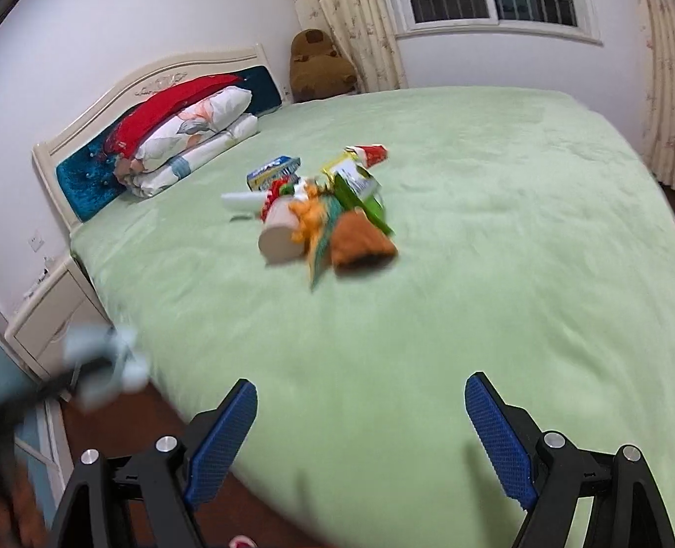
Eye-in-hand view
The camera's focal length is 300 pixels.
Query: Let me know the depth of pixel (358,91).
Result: Maybe 215.2 centimetres.
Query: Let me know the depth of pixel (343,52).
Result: Maybe 202.3 centimetres.
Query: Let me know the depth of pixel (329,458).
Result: Maybe 14.0 centimetres.
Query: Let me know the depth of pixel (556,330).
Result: Maybe 15.3 centimetres.
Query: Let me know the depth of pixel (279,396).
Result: Maybe 18.0 centimetres.
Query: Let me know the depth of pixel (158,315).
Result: Maybe 31.2 centimetres.
